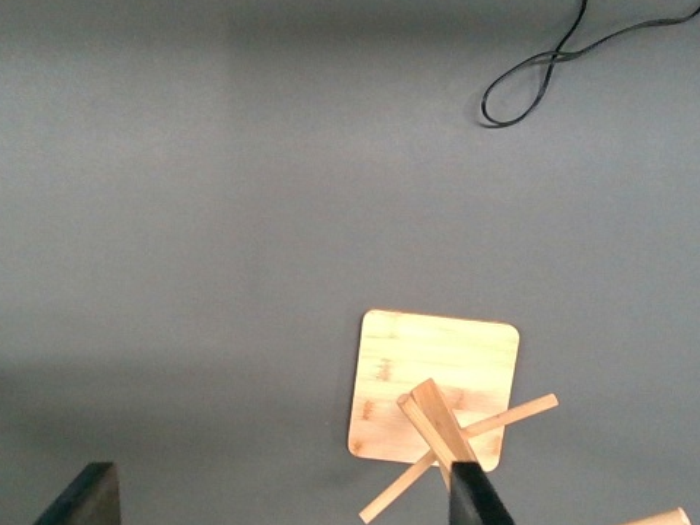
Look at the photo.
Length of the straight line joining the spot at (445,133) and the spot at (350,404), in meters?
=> about 0.295 meters
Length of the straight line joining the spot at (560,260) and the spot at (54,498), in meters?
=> about 0.608 meters
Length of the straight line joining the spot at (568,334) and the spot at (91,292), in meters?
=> about 0.501 meters
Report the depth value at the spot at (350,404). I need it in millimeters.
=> about 598 millimeters
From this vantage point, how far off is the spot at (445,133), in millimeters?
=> about 572 millimeters
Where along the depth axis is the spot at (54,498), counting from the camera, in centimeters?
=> about 60.2 centimeters
